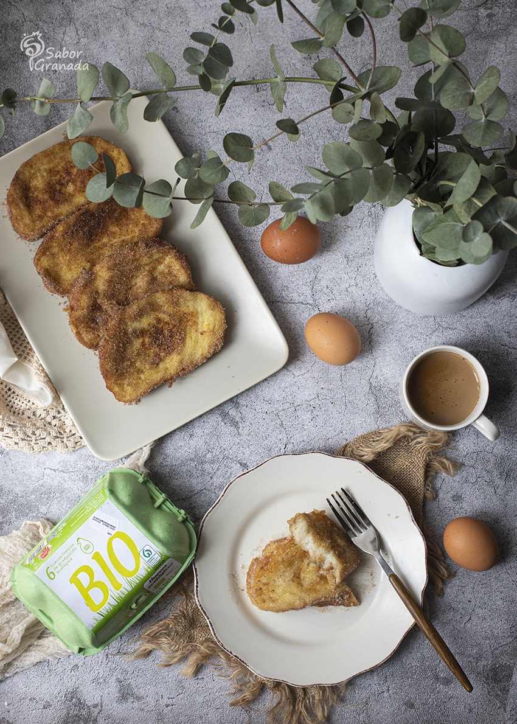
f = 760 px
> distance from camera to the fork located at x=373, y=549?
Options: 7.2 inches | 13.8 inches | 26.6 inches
26.6 inches
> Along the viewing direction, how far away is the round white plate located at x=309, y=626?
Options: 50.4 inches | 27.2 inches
27.2 inches
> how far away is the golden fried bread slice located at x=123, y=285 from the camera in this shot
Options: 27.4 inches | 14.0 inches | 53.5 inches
27.4 inches
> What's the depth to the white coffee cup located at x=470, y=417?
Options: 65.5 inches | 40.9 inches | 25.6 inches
25.6 inches
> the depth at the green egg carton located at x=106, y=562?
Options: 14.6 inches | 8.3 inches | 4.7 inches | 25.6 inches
25.6 inches
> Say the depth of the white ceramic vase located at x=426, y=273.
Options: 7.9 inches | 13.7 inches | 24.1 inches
24.1 inches
